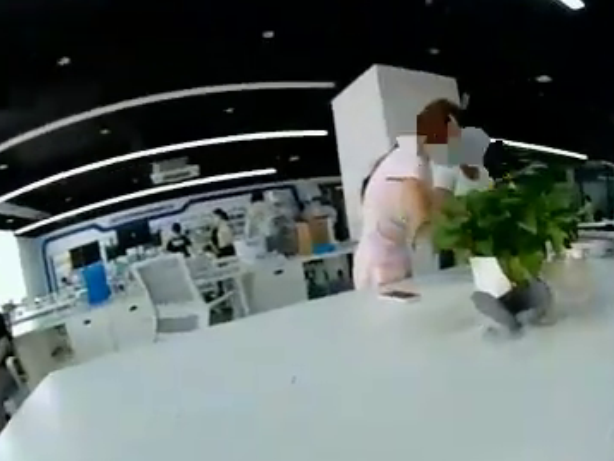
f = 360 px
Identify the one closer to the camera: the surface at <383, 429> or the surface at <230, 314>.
the surface at <383, 429>
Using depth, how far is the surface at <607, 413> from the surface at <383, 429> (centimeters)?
roughly 28.2 centimetres
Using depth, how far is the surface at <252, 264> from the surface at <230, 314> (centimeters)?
roughly 42.2 centimetres
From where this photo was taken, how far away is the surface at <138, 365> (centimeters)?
roughly 80.7 centimetres
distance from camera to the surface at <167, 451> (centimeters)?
roughly 40.5 centimetres
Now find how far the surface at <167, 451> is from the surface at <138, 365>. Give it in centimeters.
roughly 46.7 centimetres
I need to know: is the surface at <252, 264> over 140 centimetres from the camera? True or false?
true
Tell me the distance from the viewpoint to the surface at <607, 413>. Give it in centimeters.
roughly 26.8 centimetres
